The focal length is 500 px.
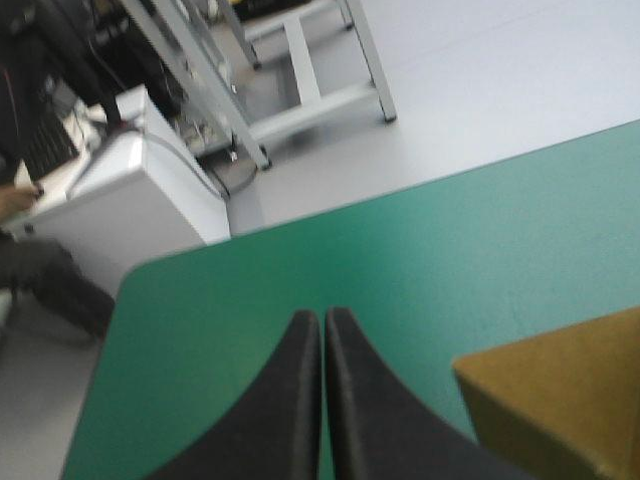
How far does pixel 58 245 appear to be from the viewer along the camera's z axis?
111.5 centimetres

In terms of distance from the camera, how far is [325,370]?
0.11m

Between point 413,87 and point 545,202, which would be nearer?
point 545,202

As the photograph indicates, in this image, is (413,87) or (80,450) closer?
(80,450)

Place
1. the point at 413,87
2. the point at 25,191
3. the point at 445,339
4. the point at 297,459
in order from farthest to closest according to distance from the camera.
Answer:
the point at 413,87 > the point at 25,191 > the point at 445,339 > the point at 297,459

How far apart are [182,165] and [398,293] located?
102.8 centimetres

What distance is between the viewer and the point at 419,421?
0.240 feet

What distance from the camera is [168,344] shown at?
523 mm

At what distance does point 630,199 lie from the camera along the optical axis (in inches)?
16.12

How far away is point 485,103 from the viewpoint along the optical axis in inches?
52.80

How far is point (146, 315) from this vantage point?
1.841 ft

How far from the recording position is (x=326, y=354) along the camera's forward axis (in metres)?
0.10

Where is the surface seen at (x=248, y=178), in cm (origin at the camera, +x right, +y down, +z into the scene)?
(-22.1, -19.2, 152.5)

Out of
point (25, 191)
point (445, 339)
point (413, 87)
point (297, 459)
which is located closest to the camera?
point (297, 459)

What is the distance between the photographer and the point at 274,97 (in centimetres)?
186.2

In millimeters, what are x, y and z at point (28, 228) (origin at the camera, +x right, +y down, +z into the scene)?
(-639, -26, 1096)

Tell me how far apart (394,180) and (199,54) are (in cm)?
58.7

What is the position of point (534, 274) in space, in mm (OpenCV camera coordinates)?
(171, 27, 403)

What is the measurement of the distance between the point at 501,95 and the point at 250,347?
1.14 metres

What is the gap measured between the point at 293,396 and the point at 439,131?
4.395ft

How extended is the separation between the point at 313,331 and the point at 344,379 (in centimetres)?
1.9

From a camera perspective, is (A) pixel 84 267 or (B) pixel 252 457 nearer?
(B) pixel 252 457

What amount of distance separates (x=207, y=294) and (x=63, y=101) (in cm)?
89.2
